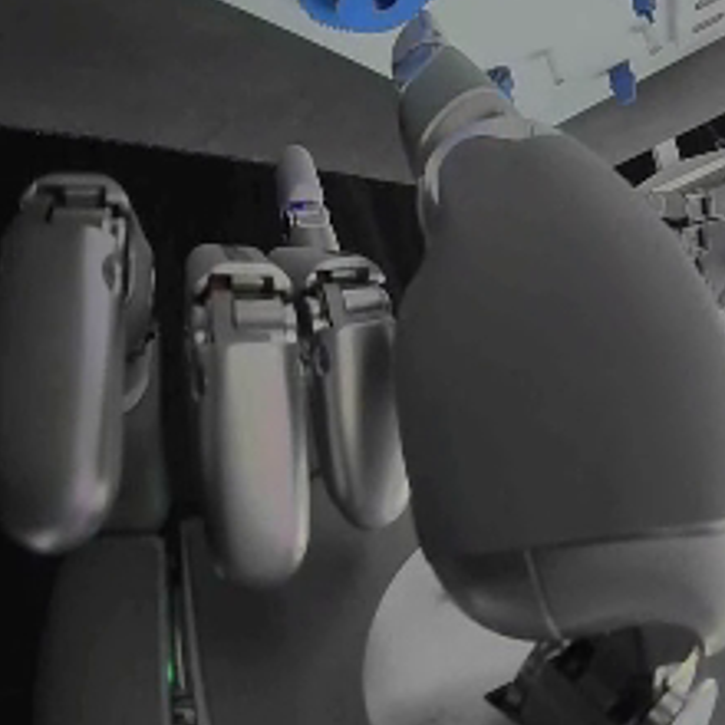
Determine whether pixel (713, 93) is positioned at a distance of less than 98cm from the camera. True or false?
true
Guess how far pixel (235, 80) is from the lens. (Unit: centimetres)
Maybe 19.5cm.
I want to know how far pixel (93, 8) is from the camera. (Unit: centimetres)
I'd say 12.4cm.
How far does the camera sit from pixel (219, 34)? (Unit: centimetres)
I'd say 16.1cm.
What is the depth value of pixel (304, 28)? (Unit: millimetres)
Roughly 163mm.
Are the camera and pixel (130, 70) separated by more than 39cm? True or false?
false
